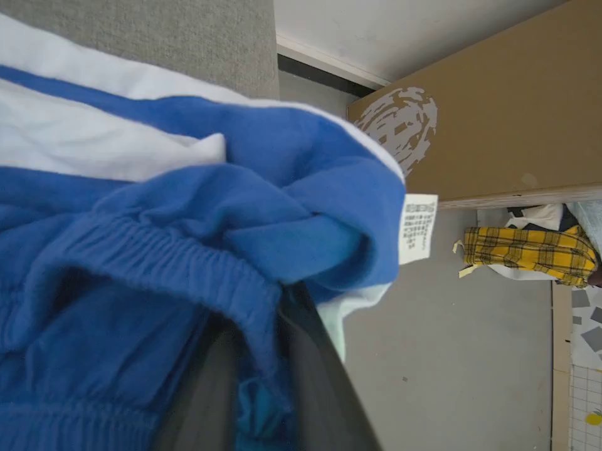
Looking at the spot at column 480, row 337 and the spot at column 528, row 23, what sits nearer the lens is the spot at column 528, row 23.
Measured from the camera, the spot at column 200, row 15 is 14.8 centimetres away.
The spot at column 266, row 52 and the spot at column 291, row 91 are 45.5 centimetres apart.
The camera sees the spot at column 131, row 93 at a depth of 11.5 centimetres.
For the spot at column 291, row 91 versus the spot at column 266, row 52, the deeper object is the spot at column 291, row 91.
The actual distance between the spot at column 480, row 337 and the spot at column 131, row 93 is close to 117.5 centimetres.
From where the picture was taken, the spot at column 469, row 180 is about 54.0 centimetres away.
